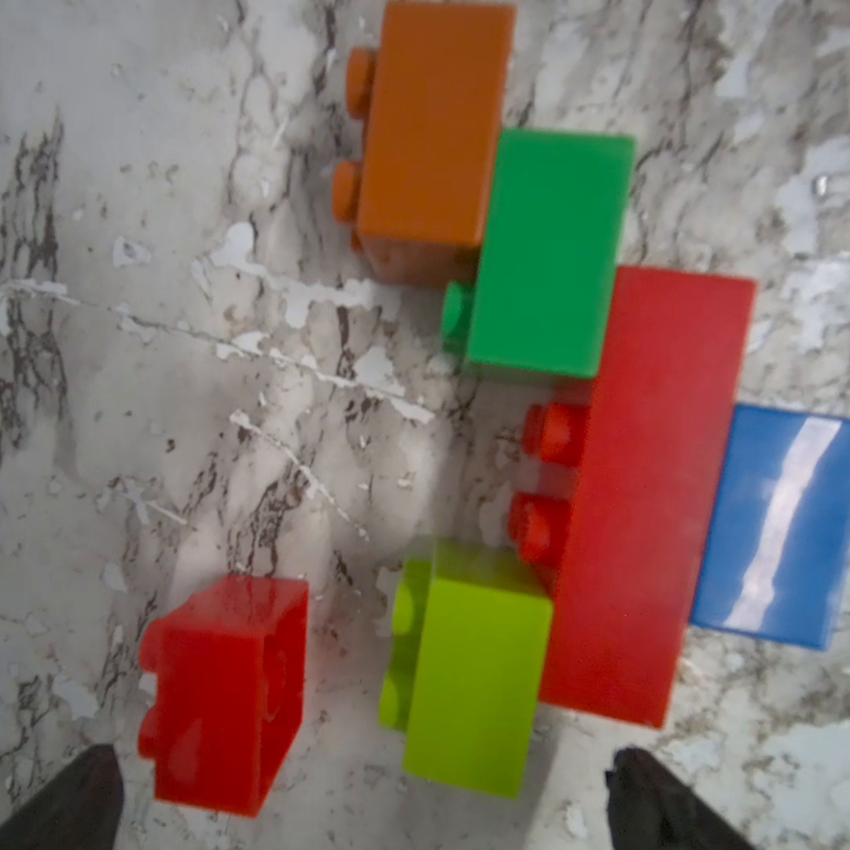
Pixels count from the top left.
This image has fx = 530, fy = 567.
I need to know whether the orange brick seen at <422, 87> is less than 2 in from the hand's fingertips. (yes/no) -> no
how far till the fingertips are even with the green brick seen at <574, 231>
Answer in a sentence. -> The green brick seen at <574, 231> lies ahead of the gripper tips, along the gripper axis, by 18 mm.
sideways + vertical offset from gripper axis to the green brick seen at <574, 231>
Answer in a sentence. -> Aligning the claw with the green brick seen at <574, 231> in the gripper's own frame takes 30 mm right and 82 mm up.
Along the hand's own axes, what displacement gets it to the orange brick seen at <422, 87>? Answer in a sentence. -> The hand-frame displacement from the fingertips to the orange brick seen at <422, 87> is 9 mm right, 100 mm up and 30 mm forward.
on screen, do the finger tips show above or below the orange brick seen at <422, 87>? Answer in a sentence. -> The finger tips appear below the orange brick seen at <422, 87> in the image.
